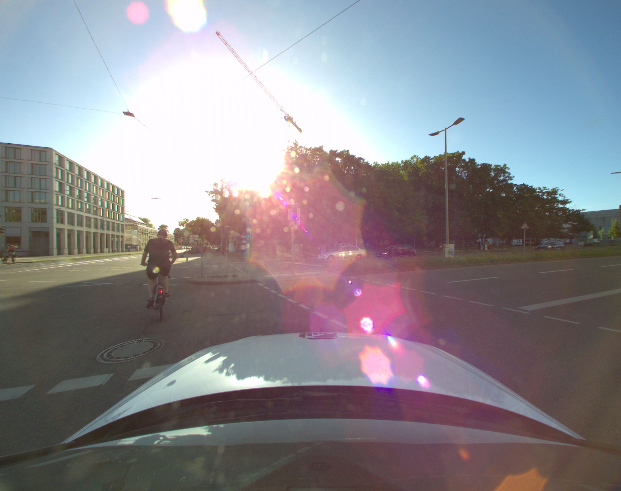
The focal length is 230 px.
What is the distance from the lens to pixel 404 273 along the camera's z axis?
36.0 ft

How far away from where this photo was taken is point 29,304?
588 cm

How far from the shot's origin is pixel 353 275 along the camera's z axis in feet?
34.4

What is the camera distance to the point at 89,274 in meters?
12.9

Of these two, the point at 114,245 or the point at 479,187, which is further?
the point at 114,245

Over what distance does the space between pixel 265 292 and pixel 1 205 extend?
243 feet

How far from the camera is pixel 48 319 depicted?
4736 mm

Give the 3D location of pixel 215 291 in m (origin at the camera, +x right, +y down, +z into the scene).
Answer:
(-3.20, 1.50, 7.48)

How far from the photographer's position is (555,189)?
2299 inches

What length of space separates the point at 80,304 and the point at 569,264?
22825mm

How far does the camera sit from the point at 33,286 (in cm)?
857

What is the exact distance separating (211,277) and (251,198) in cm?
2109

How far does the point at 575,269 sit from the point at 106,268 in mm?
28676

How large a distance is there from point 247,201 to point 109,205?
74.3 metres

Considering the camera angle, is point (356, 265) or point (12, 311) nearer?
point (12, 311)

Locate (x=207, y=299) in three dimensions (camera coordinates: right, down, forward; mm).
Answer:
(-2957, 1510, 6402)

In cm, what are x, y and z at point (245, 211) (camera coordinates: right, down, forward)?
(-881, -403, 2946)

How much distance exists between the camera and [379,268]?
11.5 metres

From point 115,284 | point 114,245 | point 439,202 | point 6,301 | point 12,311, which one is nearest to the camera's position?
point 12,311

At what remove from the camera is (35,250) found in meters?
50.1

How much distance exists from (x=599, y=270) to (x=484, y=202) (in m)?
34.5

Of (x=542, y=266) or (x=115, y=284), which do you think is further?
(x=542, y=266)

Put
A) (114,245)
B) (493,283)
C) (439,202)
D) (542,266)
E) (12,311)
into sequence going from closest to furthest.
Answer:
(12,311) → (493,283) → (542,266) → (439,202) → (114,245)
